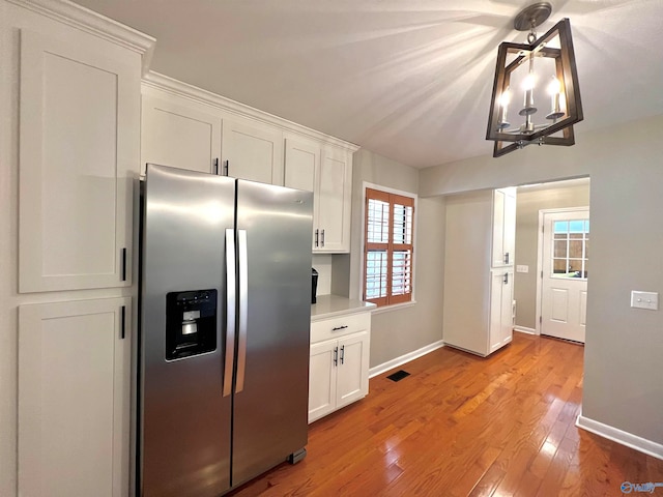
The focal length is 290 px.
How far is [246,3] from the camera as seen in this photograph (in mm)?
1216

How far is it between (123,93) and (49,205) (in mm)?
618

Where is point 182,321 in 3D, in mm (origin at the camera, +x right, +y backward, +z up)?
(-728, -1409, -358)

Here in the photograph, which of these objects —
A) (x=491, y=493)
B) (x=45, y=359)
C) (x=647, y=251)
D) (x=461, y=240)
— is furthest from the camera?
(x=461, y=240)

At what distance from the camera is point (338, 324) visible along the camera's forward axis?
7.66 feet

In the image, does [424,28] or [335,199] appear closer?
[424,28]

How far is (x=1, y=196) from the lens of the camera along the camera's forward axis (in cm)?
113

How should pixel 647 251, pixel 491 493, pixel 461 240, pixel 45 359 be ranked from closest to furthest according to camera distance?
pixel 45 359
pixel 491 493
pixel 647 251
pixel 461 240

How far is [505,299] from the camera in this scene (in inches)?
154

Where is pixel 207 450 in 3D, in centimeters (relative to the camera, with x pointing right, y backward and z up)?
(-64, -149, -105)

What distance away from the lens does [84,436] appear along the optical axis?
4.25ft

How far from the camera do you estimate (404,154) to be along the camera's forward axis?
3127mm

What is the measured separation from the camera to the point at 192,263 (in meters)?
1.41

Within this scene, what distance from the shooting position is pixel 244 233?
1.56m

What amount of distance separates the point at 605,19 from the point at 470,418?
8.75ft

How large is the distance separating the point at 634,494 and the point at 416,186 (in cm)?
304

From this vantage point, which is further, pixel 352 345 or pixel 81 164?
pixel 352 345

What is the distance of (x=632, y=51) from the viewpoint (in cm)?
141

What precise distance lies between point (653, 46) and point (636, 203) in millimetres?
1196

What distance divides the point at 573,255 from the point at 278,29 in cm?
516

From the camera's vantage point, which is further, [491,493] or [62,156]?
[491,493]

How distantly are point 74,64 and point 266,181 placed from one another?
47.7 inches

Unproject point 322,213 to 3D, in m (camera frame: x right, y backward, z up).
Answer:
(-0.08, -2.65, 0.32)
